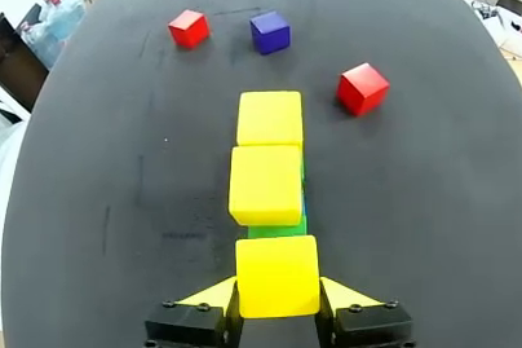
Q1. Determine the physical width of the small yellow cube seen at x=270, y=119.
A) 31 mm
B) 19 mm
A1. A

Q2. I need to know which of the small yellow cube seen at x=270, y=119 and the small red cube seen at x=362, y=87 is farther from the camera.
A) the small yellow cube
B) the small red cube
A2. B

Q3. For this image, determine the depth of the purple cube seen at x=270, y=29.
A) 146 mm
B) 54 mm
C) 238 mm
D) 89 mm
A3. C

